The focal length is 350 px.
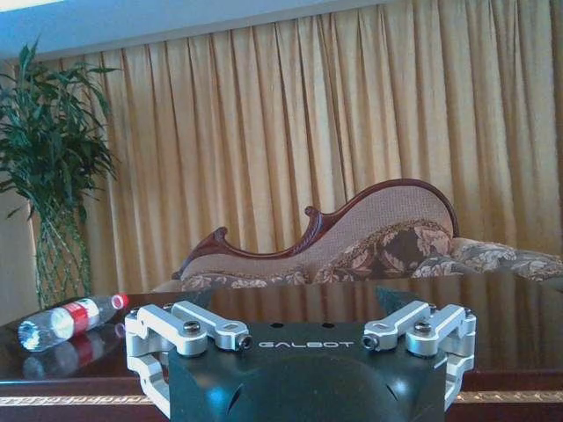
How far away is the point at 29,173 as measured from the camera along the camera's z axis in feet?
6.50

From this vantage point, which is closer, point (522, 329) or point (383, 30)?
point (522, 329)

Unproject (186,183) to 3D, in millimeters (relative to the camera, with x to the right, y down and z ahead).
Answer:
(-720, -232, 2714)

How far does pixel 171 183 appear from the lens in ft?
8.96

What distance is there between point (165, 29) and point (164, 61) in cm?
29.1

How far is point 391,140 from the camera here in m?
2.50

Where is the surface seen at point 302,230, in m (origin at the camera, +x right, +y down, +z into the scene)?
(0.185, 0.135, 2.597)

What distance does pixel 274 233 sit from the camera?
103.67 inches

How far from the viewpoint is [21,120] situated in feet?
6.55

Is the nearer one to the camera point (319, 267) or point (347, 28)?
point (319, 267)

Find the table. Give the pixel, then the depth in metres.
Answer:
[510, 308], 0.596 metres

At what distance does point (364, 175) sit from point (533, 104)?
4.095ft

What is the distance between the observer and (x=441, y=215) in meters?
1.91

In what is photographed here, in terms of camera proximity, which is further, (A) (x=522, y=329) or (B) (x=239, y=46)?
(B) (x=239, y=46)

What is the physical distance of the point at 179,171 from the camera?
8.910ft

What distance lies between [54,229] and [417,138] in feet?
8.20

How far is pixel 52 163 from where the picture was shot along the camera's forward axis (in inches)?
80.28

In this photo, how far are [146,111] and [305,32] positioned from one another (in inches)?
53.81

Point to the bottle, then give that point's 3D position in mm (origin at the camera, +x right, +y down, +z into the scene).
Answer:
[69, 321], at (-385, 202, 634)
